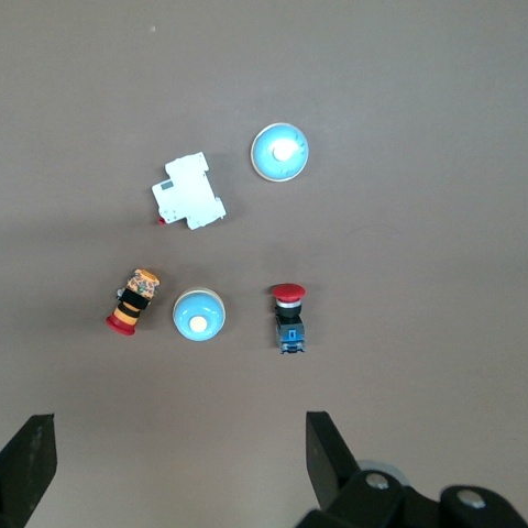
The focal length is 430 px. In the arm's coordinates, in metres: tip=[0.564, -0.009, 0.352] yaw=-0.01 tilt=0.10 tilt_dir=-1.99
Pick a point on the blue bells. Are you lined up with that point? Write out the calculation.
Blue bells: at (200, 315)
Going straight down, the gripper lands at: (207, 254)
Offset right in the picture: about -0.007 m
Offset up in the picture: about -0.065 m
Picture right, in the arm's axes = (cos(yaw), sin(yaw)) = (cos(-0.01), sin(-0.01)) = (1.000, -0.010)
Picture up, in the arm's axes = (-sin(yaw), cos(yaw)) = (0.010, 1.000)
Move = offset right * picture right + offset up * picture up = -0.007 * (1.000, -0.010) + (-0.065) * (0.010, 1.000) = (-0.008, -0.065) m
Target = tip + move = (0.564, -0.009) + (-0.008, -0.065) = (0.556, -0.074) m
Length of the move = sqrt((-0.008)^2 + (-0.065)^2) = 0.065 m
Lined up (within 0.02 m)? 0.065 >= 0.02, so no
